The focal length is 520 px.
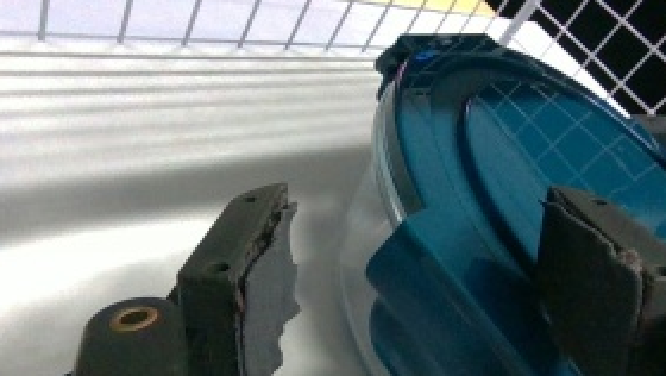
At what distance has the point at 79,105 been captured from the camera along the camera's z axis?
0.171 metres

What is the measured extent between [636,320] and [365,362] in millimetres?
102

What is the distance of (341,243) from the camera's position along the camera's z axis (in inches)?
7.18

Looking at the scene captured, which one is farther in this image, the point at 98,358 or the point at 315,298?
the point at 315,298

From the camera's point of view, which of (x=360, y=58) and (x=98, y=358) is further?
(x=360, y=58)

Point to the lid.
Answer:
(500, 196)

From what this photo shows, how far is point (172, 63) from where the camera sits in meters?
0.206

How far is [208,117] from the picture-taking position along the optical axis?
0.637 feet

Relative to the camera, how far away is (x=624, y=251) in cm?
7.0

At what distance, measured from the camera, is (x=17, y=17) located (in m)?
0.187

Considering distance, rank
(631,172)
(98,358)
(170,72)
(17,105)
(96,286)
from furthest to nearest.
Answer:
(170,72) > (631,172) > (17,105) > (96,286) > (98,358)

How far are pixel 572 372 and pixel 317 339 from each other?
8.7 cm

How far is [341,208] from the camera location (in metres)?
0.194

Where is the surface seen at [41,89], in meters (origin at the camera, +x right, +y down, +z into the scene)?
(-0.091, -0.031, 0.169)

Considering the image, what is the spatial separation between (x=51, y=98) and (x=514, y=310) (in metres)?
0.153

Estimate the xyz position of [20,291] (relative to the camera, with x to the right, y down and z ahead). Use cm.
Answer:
(-7.4, 2.5, 12.6)

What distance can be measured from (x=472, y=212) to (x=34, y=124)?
132mm

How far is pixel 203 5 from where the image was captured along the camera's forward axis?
0.802ft
